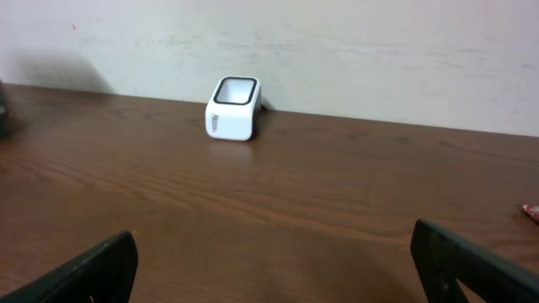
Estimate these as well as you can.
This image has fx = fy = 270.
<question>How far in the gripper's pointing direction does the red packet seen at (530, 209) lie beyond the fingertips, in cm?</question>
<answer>21.1 cm</answer>
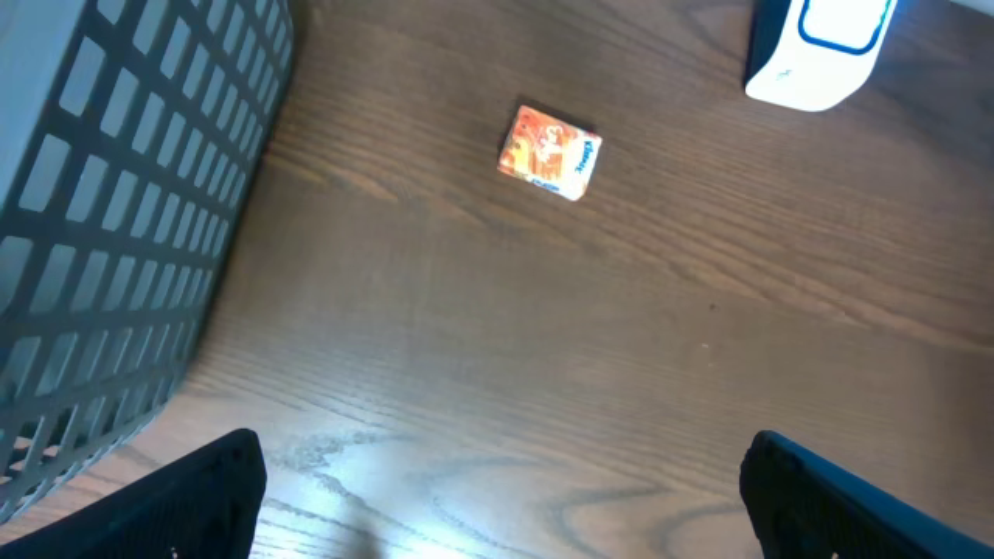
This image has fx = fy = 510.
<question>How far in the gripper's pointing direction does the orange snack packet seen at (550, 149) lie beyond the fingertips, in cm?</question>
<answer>35.0 cm</answer>
